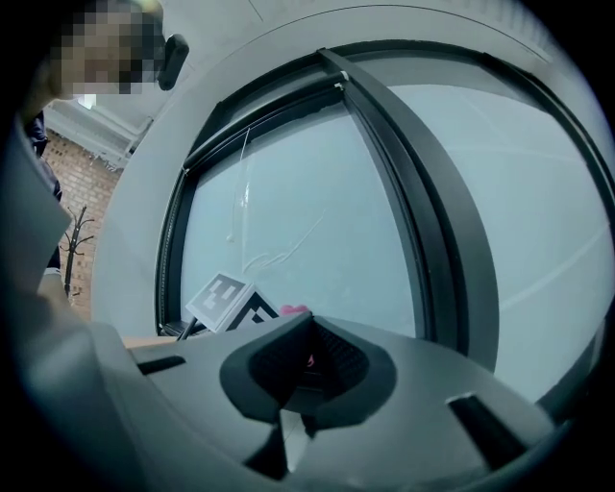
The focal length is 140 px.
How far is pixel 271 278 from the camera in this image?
0.338 m

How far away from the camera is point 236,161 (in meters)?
0.518

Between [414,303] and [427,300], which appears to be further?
[414,303]

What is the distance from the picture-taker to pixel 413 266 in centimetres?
21.3

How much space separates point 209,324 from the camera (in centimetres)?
10.8

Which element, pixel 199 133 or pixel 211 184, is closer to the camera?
pixel 211 184

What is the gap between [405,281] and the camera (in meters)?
0.236

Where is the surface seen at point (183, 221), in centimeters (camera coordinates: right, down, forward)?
(-56.9, -10.2, 53.5)

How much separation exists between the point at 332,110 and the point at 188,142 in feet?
2.779

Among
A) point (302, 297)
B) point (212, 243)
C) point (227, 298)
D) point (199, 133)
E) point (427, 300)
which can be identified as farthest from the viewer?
point (199, 133)

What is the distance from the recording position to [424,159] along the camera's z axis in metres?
0.186

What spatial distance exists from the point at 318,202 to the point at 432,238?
0.816 feet

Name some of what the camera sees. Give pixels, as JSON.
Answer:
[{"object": "cloth", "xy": [293, 310]}]

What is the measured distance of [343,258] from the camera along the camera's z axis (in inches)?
11.40

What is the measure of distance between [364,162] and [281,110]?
37.4 cm

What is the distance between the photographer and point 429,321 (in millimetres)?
170

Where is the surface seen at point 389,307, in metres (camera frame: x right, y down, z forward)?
(0.150, 0.117, 0.236)

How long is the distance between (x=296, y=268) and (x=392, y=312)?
21.5 cm
